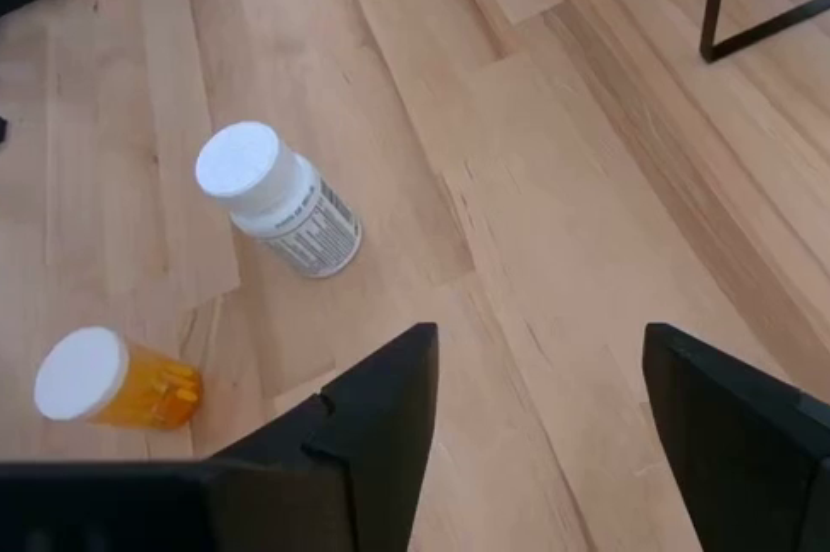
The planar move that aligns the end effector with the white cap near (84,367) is 208mm to the left and 91mm down.
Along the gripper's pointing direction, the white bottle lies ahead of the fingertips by 158mm.
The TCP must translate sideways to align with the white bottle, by 123mm to the left.
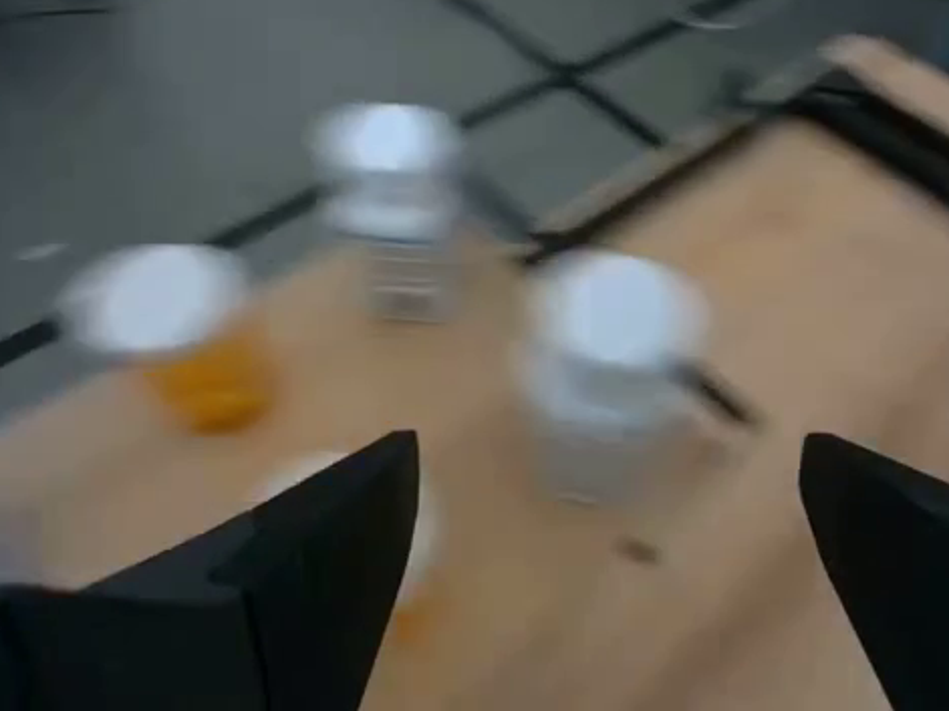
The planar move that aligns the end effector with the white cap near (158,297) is 142mm to the left and 1mm up.
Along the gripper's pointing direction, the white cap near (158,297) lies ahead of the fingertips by 108mm.
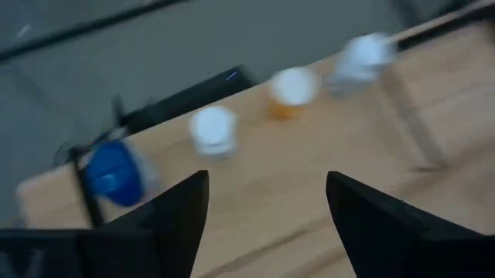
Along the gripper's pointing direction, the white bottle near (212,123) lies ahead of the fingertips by 143mm.
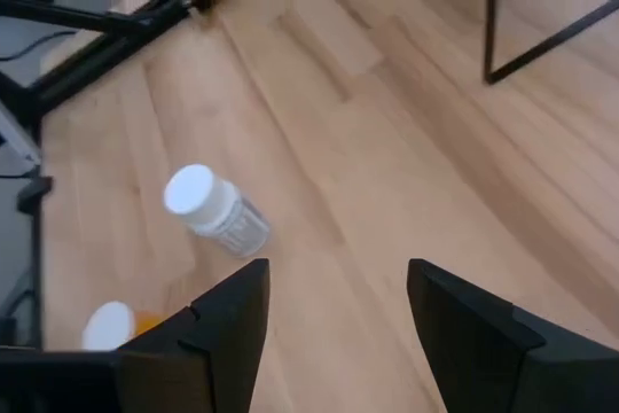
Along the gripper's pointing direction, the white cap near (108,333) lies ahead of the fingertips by 139mm.
